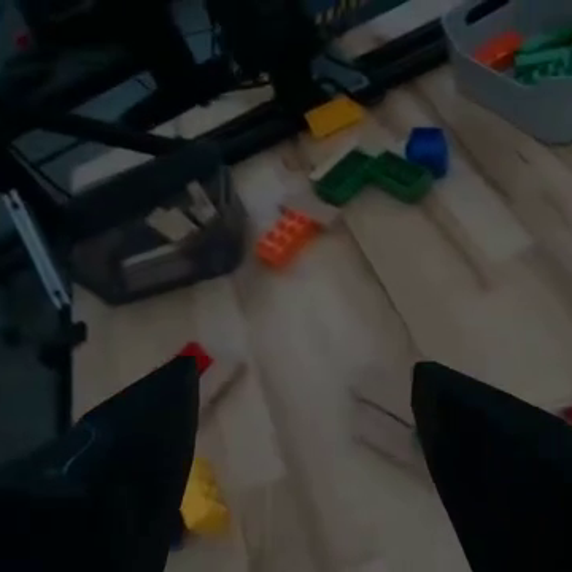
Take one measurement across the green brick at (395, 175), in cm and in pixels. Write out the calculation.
Physical size ≈ 6.6 cm
Opposite edges: (372, 164), (428, 192)
Size in pixels = √((428 − 372)² + (192 − 164)²) = 63 px
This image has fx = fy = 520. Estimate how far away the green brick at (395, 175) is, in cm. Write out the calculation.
Distance from the camera = focal length × physical size / size in pixels = 520 × 6.6 / 63 = 54.5 cm
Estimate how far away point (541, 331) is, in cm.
40.2
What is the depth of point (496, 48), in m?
0.590
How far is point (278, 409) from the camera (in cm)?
44.4
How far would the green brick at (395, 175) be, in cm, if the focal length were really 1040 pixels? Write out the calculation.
Distance from the camera = focal length × physical size / size in pixels = 1040 × 6.6 / 63 = 109.0 cm
